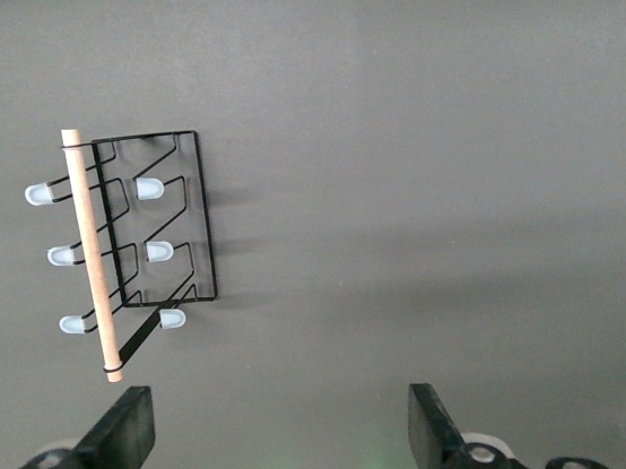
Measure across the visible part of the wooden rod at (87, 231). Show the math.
Physical size ≈ 25.2 cm
Endpoints: (69, 130), (115, 381)
Size in pixels = √((115 - 69)² + (381 - 130)²) = 255 px
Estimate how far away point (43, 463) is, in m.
0.104
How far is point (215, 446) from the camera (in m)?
0.669
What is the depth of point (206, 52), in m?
0.521
